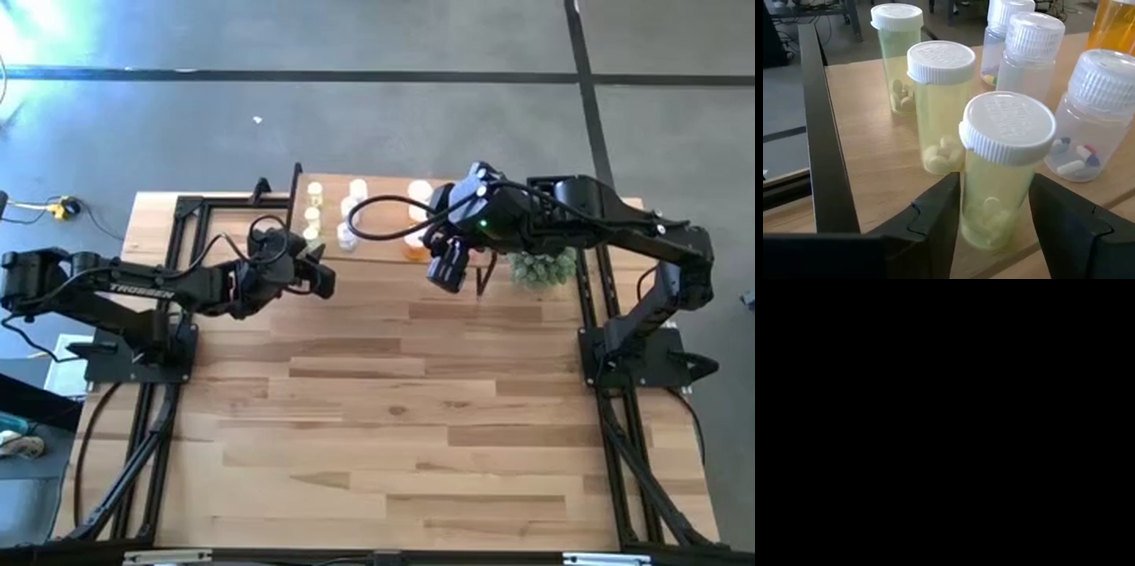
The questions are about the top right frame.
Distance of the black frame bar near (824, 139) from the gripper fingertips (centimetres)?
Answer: About 7.6cm straight-line.
